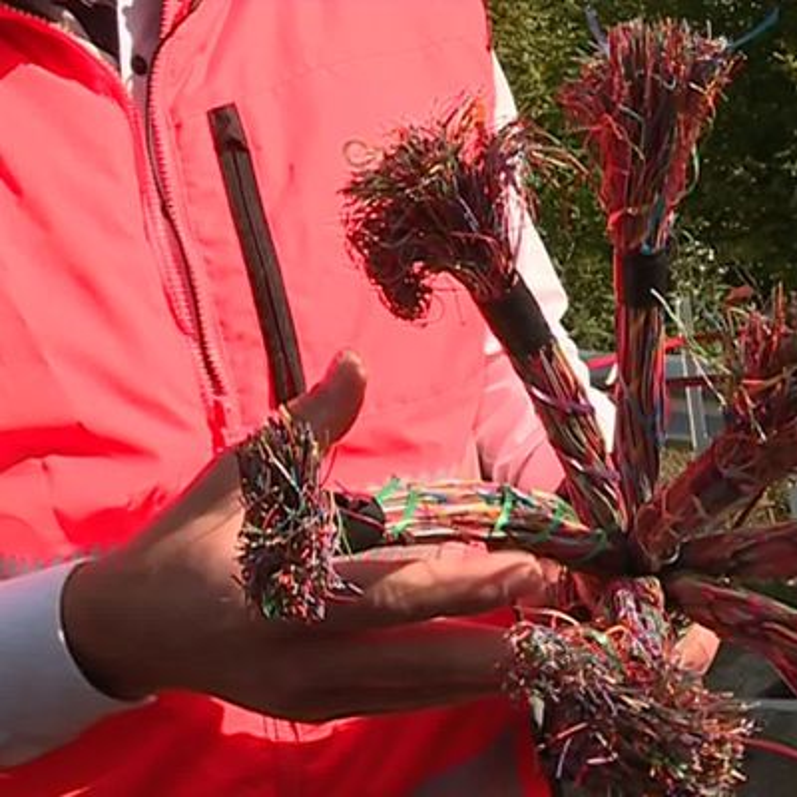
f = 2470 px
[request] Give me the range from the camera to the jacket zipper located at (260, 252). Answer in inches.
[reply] Around 40.7 inches.
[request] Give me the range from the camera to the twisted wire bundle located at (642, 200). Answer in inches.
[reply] Around 37.0 inches.
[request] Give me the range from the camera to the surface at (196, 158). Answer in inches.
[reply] Around 40.2 inches.
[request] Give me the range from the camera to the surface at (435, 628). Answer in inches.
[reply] Around 36.6 inches.
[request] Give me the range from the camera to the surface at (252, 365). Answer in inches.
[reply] Around 40.5 inches.
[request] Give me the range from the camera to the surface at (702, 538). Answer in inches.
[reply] Around 37.2 inches.
